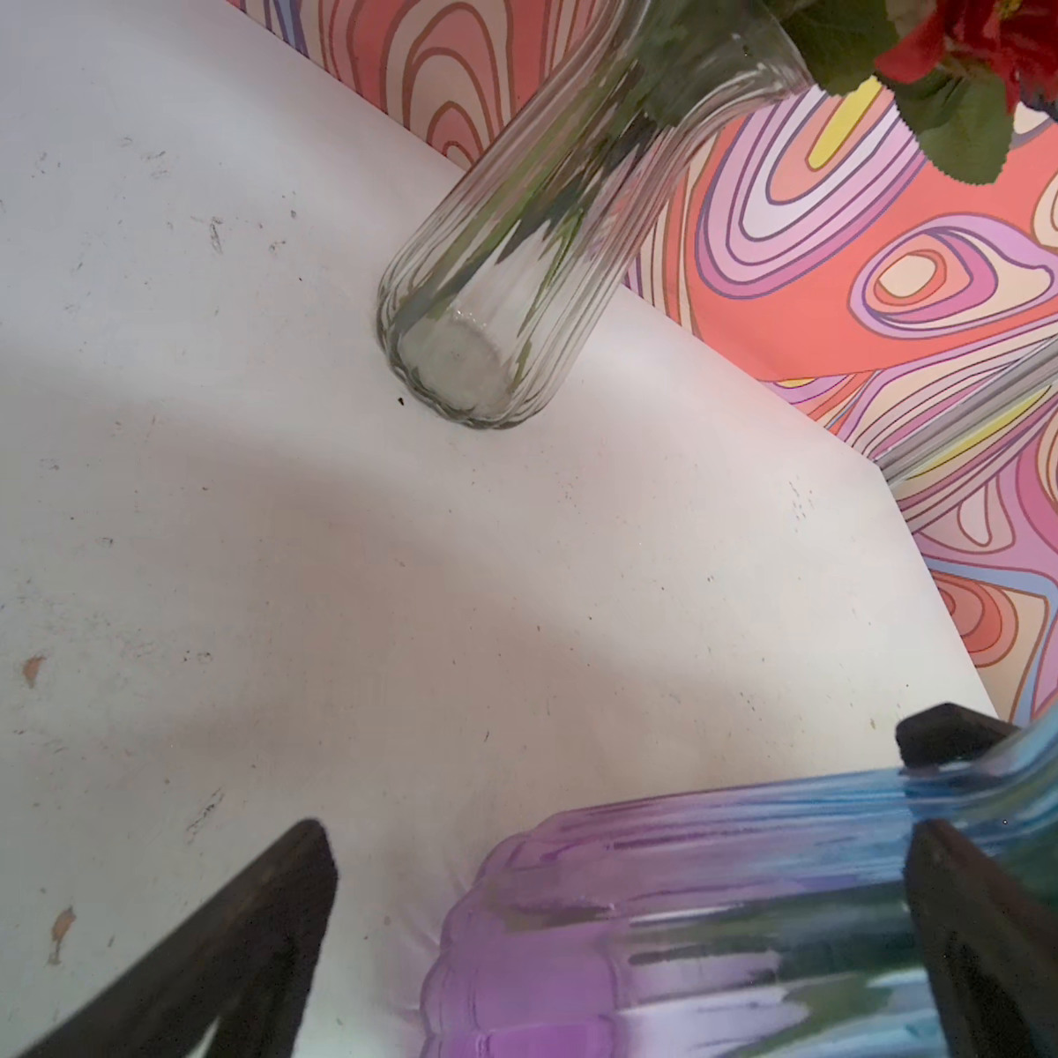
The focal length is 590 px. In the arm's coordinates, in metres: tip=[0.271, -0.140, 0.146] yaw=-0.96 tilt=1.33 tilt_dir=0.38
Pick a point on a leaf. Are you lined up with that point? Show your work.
Leaf: at (969, 141)
Where the gripper would land if lowered vertically: (302, 975)
Error right in the image: about 0.091 m
Error up in the image: about 0.247 m
Image right, in the arm's axes = (cos(yaw), sin(yaw)) = (cos(-0.96), sin(-0.96)) = (0.574, -0.819)
Image up, in the arm's axes = (-sin(yaw), cos(yaw)) = (0.819, 0.574)
Move = error right * image right + error up * image up = 0.091 * (0.574, -0.819) + 0.247 * (0.819, 0.574) = (0.255, 0.067) m
New position = tip + move = (0.271, -0.140) + (0.255, 0.067) = (0.526, -0.073) m
Length of the move = sqrt(0.255^2 + 0.067^2) = 0.264 m
Lined up (within 0.02 m)? 0.264 >= 0.02, so no
